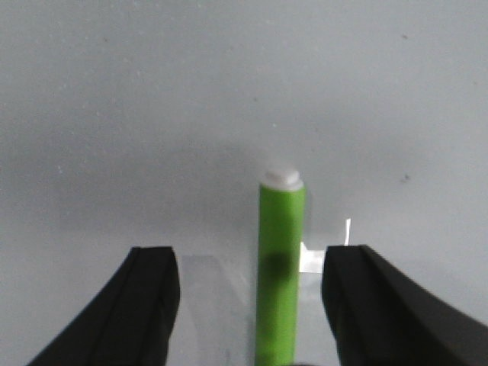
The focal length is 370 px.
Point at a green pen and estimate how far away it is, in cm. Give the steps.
Location: (282, 190)
Endpoints: (258, 267), (298, 268)
Size in the image = sqrt((298 - 258)^2 + (268 - 267)^2) = 40 px
Actual size ≈ 1.5 cm
Distance = focal length * actual size / size in the image = 370 * 1.5 / 40 = 13.9 cm
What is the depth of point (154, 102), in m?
0.134
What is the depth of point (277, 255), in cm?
13.9
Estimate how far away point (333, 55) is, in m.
0.132
